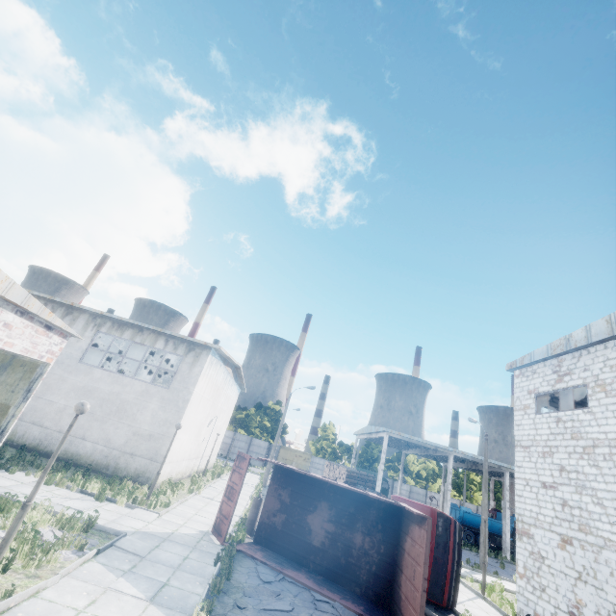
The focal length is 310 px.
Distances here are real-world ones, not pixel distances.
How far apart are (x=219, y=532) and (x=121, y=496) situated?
4634 millimetres

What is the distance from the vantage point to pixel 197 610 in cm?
657

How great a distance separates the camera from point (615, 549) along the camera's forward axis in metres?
10.3

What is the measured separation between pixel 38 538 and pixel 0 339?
463 cm

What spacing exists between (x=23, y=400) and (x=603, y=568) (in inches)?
677

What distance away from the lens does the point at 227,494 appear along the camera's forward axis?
12.5 meters

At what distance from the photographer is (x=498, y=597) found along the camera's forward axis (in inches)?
567

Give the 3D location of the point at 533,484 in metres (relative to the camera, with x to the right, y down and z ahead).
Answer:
(10.33, 8.09, 14.10)

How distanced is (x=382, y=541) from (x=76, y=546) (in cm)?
925

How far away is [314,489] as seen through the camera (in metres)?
12.4

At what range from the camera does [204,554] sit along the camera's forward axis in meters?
10.1

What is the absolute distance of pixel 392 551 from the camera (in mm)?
10484

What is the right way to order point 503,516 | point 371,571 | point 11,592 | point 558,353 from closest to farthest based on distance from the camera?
point 11,592 < point 371,571 < point 558,353 < point 503,516

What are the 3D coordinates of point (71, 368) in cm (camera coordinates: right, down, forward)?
(-1373, 349, 1789)

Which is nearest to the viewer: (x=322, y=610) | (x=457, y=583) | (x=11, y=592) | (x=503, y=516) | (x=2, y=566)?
(x=11, y=592)

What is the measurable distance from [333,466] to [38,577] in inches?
1189

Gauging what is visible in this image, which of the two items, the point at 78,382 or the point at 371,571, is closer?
the point at 371,571

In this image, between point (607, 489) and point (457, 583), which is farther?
point (457, 583)

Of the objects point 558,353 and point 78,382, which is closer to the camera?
point 558,353

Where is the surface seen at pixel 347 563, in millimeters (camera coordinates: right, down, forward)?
(1402, 8971, 10812)

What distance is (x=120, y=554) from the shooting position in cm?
850

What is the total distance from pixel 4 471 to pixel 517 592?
22003 mm

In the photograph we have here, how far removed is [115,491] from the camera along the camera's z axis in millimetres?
14031
